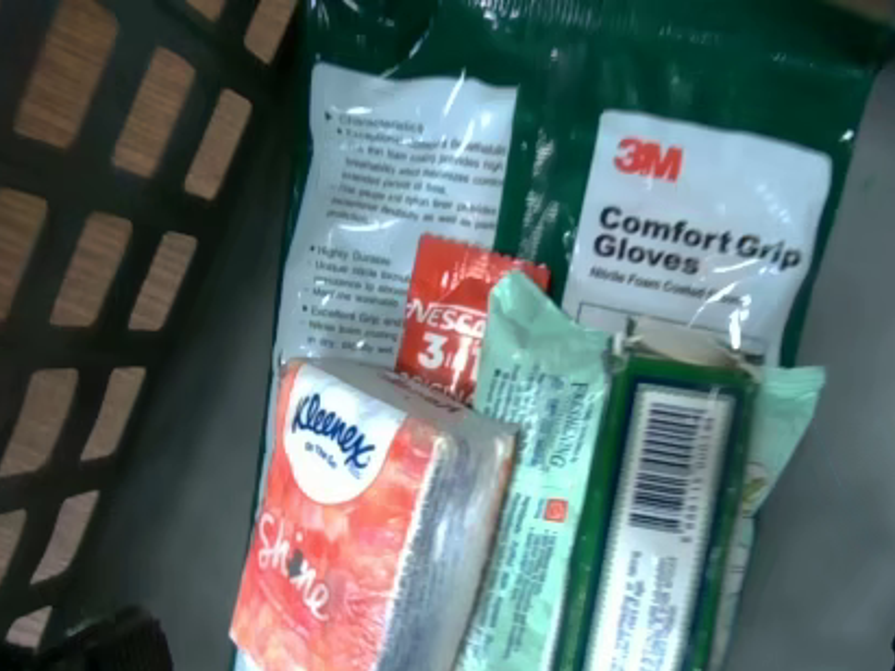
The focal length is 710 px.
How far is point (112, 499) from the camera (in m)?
0.199
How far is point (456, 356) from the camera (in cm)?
17.6
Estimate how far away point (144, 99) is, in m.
0.149
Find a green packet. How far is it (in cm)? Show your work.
Position in the image: (647, 576)
Opposite edges: (573, 563), (721, 591)
Span in the image = √((721 − 573)² + (591 − 563)²) = 151 px
Real span ≈ 2.8 cm
Distance = focal length × real span / span in the image = 710 × 2.8 / 151 = 13.2 cm
